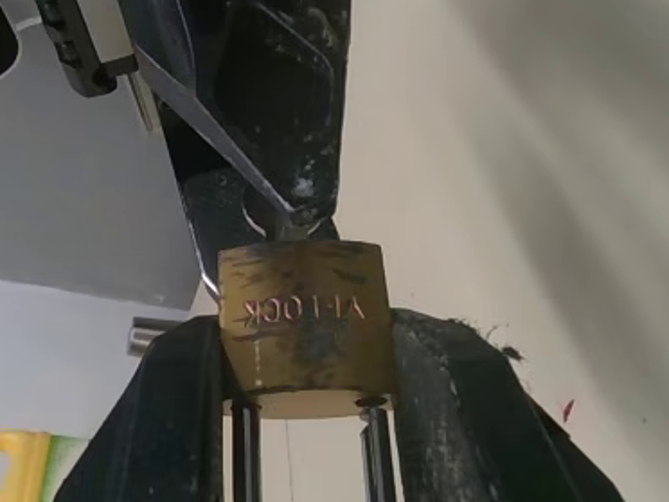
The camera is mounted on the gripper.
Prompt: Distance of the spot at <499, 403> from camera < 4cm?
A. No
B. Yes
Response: A. No

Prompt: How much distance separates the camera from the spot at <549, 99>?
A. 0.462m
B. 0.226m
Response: B. 0.226m

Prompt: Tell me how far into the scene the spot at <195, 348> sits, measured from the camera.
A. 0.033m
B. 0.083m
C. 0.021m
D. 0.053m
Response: B. 0.083m

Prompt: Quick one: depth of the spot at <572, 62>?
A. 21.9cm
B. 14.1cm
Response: A. 21.9cm

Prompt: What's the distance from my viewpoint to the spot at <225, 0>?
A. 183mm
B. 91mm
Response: B. 91mm

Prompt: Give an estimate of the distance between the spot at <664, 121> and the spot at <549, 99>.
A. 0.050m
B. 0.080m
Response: A. 0.050m

